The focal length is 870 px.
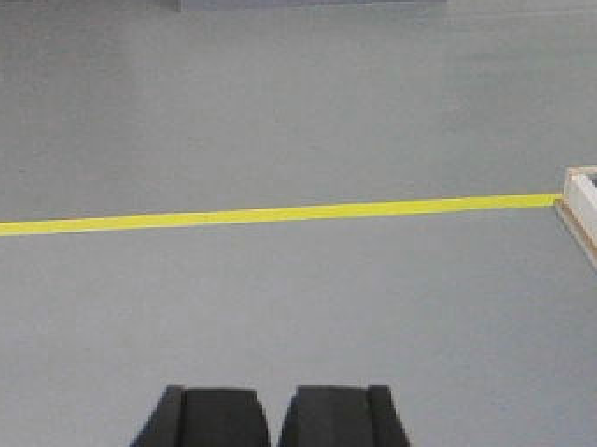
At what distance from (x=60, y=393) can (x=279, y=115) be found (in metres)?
1.11

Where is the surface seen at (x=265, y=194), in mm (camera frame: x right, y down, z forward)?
(-76, -65, 1953)

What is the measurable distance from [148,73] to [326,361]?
1.41 meters

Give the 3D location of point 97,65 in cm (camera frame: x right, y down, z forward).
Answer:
(-61.2, -48.1, 264.9)

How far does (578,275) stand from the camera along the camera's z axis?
165.8cm

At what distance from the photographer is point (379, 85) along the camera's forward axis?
2.46 meters

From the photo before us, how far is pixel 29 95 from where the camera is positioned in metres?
2.46

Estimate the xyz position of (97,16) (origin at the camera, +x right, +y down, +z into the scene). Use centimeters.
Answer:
(-70.4, -72.6, 305.0)

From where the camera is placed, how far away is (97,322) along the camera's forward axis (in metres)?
1.57

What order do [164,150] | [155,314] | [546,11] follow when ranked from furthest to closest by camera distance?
[546,11] → [164,150] → [155,314]

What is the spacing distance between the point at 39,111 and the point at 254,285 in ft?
3.42

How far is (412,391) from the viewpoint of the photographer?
1.39 meters

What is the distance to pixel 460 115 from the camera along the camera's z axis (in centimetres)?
227.7

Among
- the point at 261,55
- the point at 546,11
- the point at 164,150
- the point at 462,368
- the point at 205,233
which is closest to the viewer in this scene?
the point at 462,368

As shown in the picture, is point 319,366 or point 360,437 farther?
point 319,366

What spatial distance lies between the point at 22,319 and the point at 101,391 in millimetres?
269

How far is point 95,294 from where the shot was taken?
1.64m

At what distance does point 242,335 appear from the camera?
1.53m

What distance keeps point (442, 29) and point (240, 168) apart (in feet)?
3.61

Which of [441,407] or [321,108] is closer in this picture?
[441,407]

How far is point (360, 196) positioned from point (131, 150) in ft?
1.99

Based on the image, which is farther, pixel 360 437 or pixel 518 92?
pixel 518 92

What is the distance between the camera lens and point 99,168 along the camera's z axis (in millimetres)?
2085
